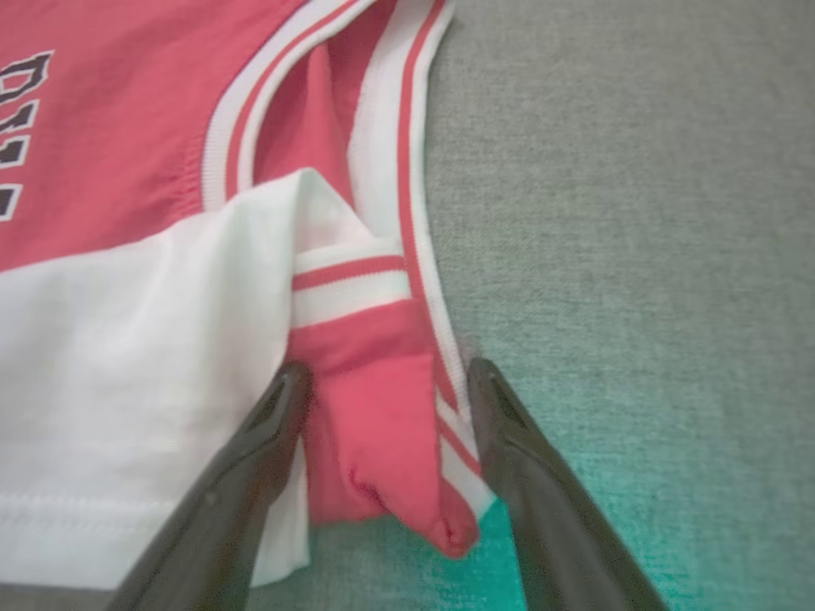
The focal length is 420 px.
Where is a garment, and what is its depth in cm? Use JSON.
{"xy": [94, 266], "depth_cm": 9.6}
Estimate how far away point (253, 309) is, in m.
0.095
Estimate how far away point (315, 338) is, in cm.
9.7
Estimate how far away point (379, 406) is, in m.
0.090
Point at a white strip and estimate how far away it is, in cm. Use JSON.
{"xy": [328, 302], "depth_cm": 9.7}
